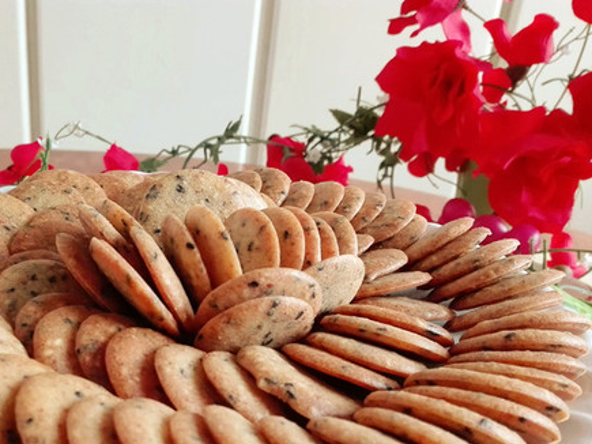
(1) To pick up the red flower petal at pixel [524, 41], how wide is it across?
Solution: 0.030 m
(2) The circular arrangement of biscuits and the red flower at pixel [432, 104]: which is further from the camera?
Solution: the red flower
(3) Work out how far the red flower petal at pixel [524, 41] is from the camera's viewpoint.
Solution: 0.567 m
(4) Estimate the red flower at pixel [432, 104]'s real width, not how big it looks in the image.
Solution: 0.064 m
